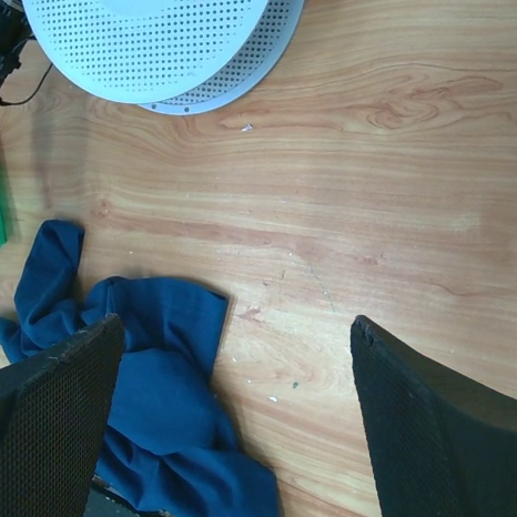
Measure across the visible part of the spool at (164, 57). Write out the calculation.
Physical size ~ 16.6 cm
Edge pixels: (48, 57), (280, 57)
Apparent size = 280 - 48 = 232 px
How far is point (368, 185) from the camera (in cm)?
33.0
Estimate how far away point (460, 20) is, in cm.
28.9
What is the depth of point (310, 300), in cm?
36.3
